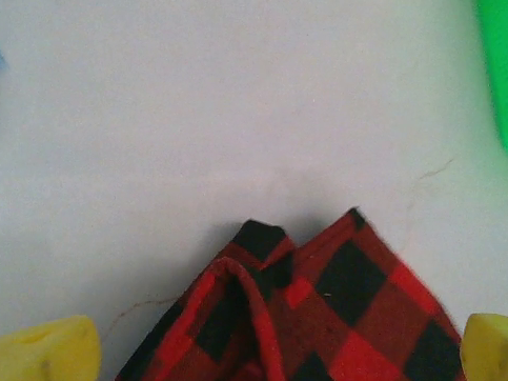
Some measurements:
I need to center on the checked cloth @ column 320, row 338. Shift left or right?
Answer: Right, as far as I can tell.
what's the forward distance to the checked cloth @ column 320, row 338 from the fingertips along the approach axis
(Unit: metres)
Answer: I'd say 0.090 metres.
